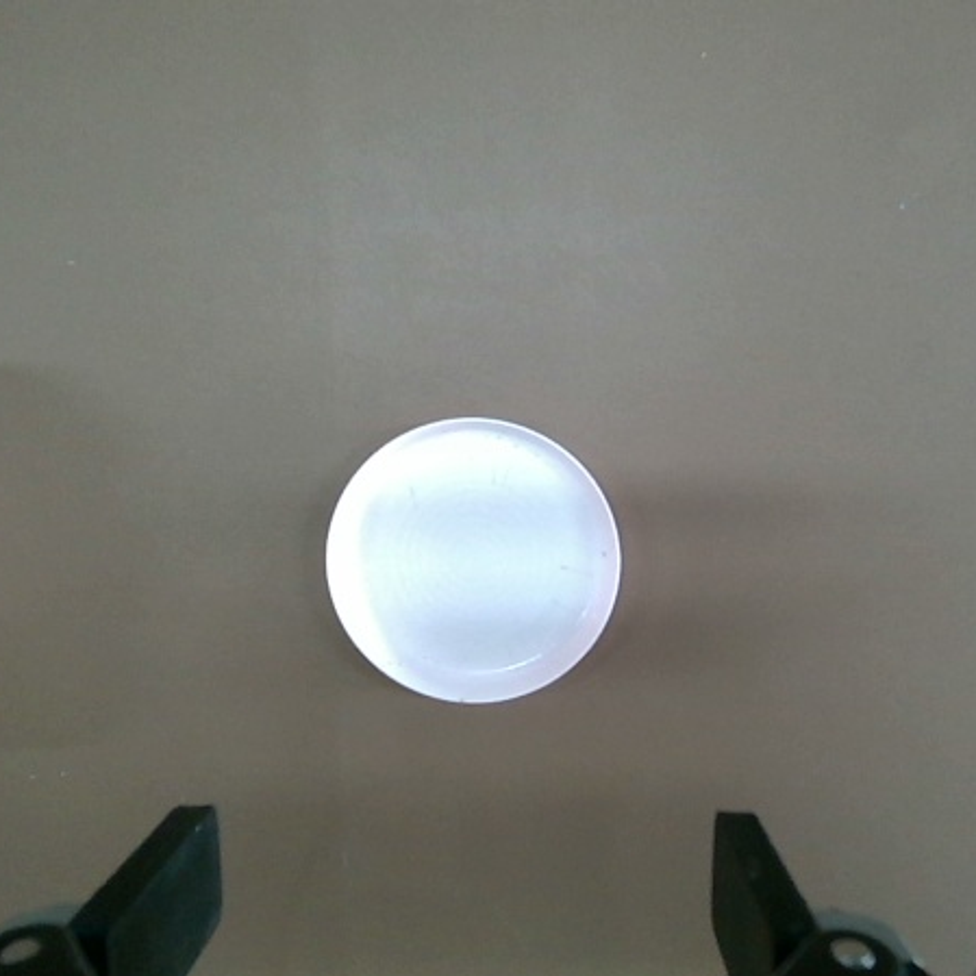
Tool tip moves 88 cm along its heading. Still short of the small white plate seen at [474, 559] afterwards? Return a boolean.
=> false
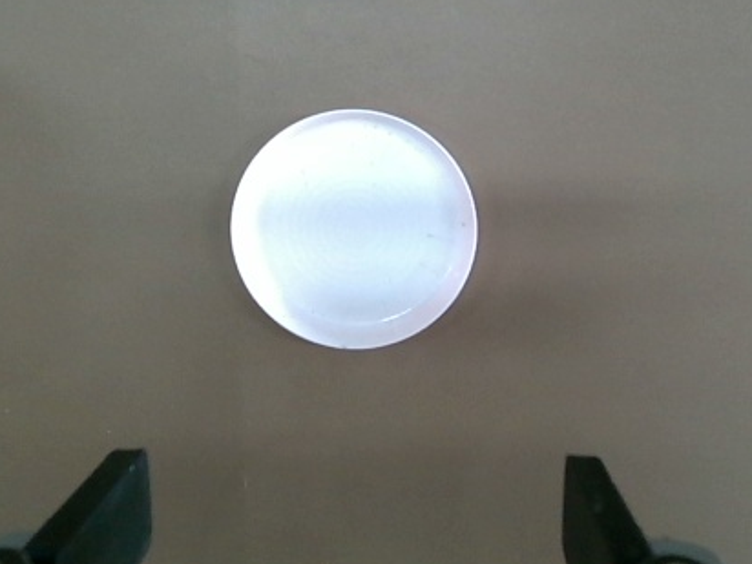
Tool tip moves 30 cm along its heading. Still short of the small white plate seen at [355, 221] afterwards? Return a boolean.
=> true
